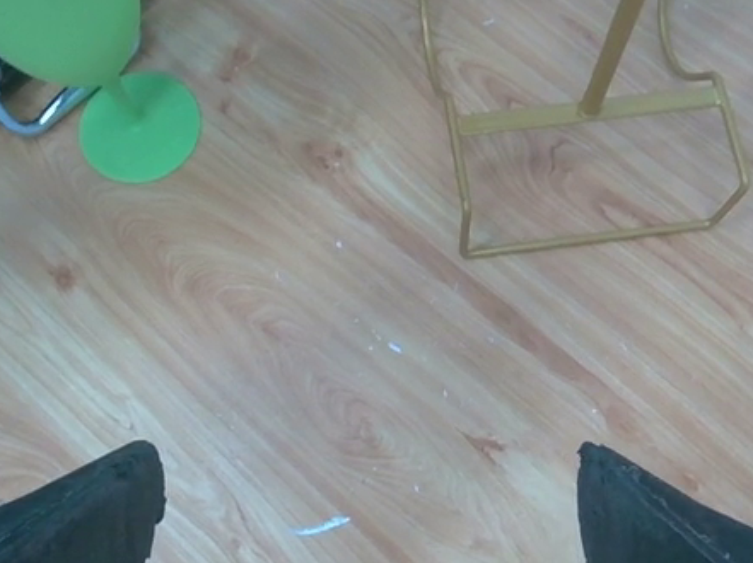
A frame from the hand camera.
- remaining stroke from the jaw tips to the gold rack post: 272 mm
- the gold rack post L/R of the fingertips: Right
